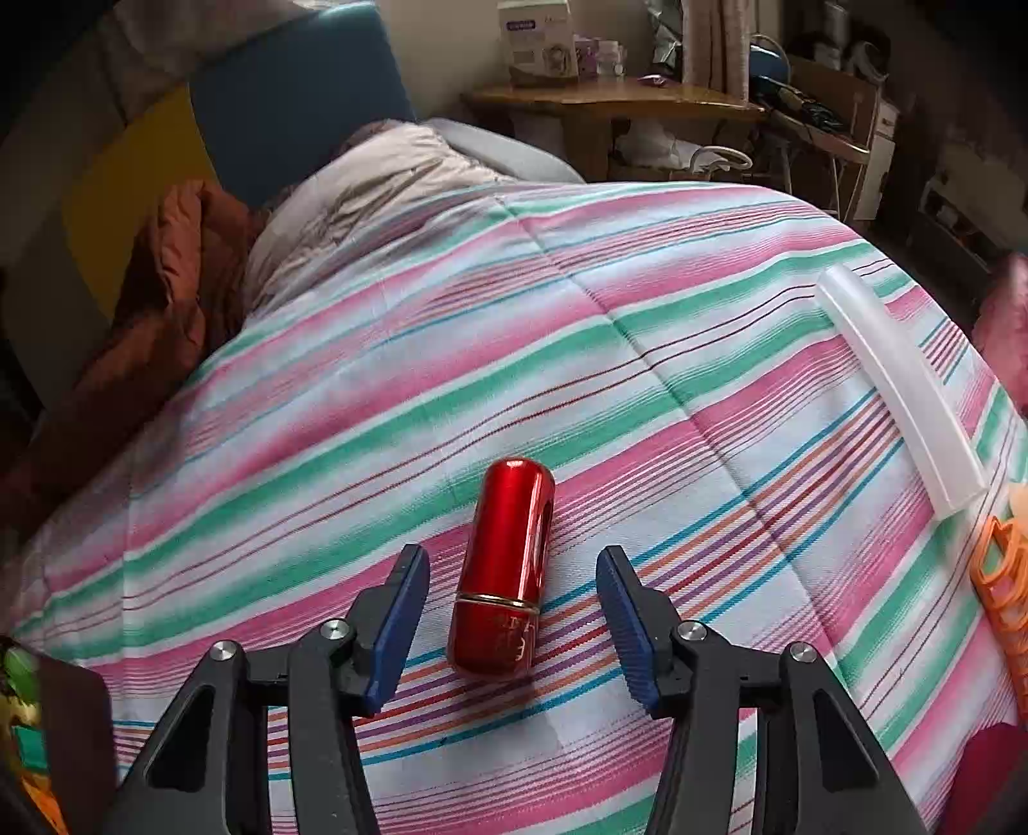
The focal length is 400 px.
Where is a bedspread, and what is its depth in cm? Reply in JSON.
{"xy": [386, 398], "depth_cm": 18.1}
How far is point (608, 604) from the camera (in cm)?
10.3
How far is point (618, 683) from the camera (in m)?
0.108
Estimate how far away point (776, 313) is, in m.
0.175
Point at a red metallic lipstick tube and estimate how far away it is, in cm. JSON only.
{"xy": [508, 571], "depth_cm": 11.2}
